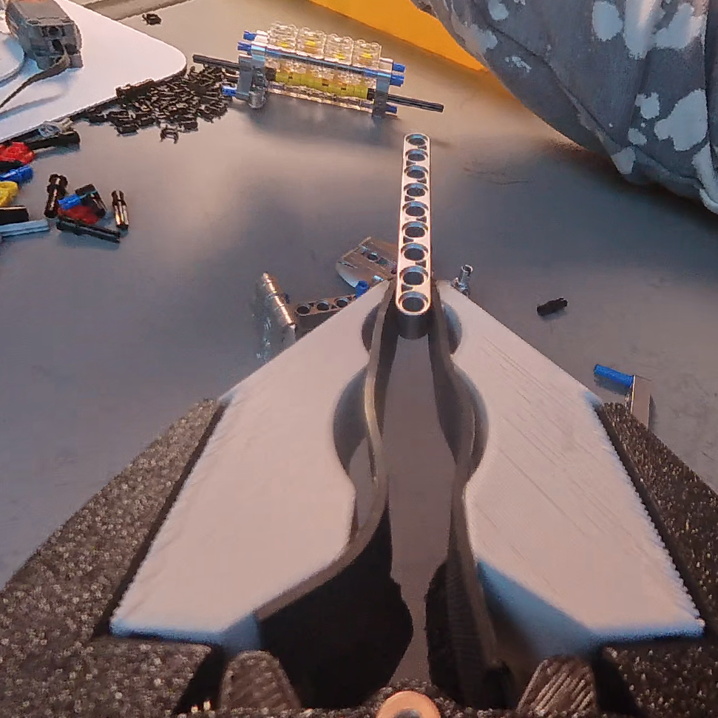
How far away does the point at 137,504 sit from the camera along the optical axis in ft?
0.269

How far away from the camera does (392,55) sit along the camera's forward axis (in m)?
0.451

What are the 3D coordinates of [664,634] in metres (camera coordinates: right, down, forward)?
(0.033, 0.029, 0.061)

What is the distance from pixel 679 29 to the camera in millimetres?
290

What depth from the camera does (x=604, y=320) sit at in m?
0.278

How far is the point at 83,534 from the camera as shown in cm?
7.9

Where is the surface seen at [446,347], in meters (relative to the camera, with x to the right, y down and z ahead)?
(0.018, -0.002, 0.114)

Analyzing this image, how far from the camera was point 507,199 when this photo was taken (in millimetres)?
337

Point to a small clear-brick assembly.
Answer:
(324,72)

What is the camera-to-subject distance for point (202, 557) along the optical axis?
7.4 cm

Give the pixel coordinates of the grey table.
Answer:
[89, 480]

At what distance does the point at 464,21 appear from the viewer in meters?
0.317
